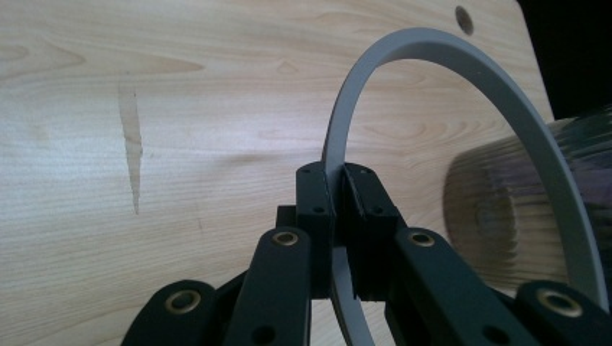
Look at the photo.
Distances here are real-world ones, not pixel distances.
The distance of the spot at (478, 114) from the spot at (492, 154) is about 5.4 inches.
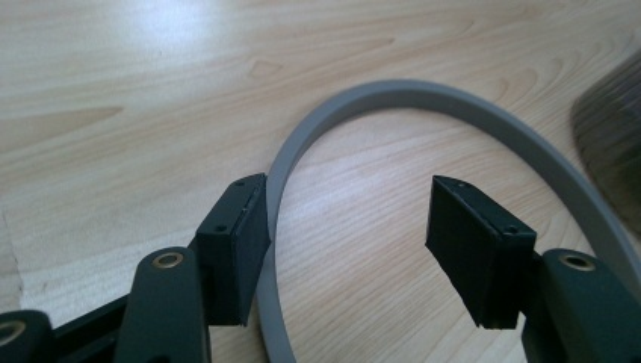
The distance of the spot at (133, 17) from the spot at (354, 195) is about 5.8 inches.
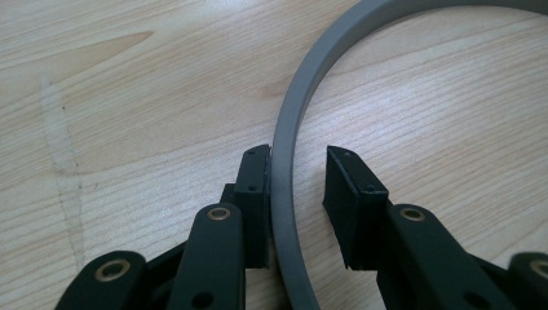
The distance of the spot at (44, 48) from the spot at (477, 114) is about 7.9 inches.
